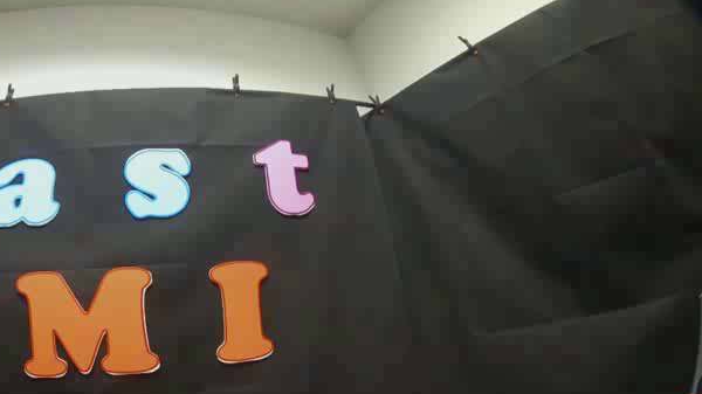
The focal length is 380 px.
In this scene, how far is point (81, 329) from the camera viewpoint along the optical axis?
696 millimetres

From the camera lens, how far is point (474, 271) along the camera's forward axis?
1.096 metres

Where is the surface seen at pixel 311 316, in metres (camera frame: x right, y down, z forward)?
(-0.106, 0.400, 1.057)

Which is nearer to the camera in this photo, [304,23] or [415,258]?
[415,258]

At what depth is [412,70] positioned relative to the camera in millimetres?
2001

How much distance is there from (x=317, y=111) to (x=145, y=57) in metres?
0.945

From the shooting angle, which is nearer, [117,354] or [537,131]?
[117,354]

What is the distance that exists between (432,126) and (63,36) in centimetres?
181.4

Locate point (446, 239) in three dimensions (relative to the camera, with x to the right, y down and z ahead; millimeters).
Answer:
(316, 141, 1201)

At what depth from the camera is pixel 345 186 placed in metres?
1.345

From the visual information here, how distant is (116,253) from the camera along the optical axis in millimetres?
835

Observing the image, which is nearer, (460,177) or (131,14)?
(460,177)

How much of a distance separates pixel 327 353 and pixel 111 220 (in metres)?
0.767

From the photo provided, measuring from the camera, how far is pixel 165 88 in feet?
3.841

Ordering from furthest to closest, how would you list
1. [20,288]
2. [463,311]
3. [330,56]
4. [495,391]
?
[330,56] > [463,311] > [495,391] > [20,288]

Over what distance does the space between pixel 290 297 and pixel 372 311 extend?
0.957 ft

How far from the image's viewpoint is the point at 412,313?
1.221 metres

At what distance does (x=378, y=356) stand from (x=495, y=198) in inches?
26.55

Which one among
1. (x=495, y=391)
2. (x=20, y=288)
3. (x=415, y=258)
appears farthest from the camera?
(x=415, y=258)

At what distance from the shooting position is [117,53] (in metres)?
1.497

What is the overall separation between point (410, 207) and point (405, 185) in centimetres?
9.9

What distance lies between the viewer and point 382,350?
1.127 m

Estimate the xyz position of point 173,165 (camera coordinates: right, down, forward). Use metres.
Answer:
(-0.519, -0.124, 1.044)
